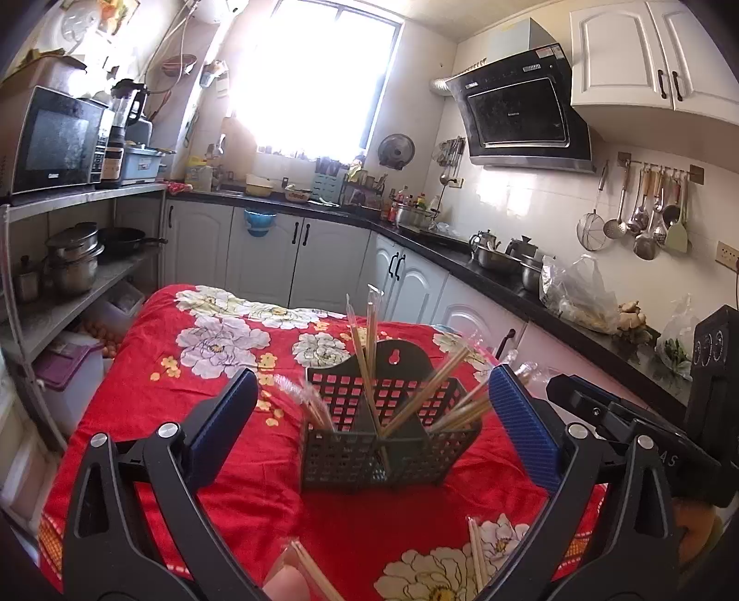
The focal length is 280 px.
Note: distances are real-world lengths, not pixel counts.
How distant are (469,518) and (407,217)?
1.567m

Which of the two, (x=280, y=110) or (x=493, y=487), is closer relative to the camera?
(x=493, y=487)

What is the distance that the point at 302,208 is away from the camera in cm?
152.4

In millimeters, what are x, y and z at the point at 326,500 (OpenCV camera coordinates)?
(-44, 214, 237)

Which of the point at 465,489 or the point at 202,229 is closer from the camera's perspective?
the point at 465,489

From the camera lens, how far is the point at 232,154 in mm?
1699

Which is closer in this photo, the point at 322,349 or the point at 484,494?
the point at 484,494

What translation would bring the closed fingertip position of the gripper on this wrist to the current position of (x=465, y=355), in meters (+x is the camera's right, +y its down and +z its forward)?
(0.090, 0.022, 0.122)

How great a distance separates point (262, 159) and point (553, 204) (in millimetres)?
1897

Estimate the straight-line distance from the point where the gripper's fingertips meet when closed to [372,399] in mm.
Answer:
149

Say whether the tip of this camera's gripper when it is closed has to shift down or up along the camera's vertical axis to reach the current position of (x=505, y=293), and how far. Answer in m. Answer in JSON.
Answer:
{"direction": "up", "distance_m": 0.038}

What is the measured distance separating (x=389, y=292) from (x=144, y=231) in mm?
1440

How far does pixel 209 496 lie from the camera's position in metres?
0.193

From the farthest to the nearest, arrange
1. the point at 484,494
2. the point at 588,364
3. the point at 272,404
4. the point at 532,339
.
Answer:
1. the point at 532,339
2. the point at 588,364
3. the point at 272,404
4. the point at 484,494

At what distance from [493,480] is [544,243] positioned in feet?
3.936

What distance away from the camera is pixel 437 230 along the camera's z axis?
1791mm

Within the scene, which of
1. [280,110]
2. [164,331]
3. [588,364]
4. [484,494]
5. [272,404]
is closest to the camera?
[484,494]

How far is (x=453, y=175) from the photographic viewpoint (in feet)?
6.179

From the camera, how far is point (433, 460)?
0.262 metres

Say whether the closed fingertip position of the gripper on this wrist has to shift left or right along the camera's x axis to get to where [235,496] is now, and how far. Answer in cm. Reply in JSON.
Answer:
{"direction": "left", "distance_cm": 13.1}

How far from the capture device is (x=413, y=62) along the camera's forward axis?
72.17 inches

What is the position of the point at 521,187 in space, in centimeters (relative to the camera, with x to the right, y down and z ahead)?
(82.0, -57.9, 130.2)

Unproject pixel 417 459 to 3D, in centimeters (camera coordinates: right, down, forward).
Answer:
(5.0, 17.0, 25.6)

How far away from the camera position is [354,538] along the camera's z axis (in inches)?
7.85

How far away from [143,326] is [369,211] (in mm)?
1745

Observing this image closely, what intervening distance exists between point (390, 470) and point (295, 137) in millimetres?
2215

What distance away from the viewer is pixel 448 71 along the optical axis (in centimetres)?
191.8
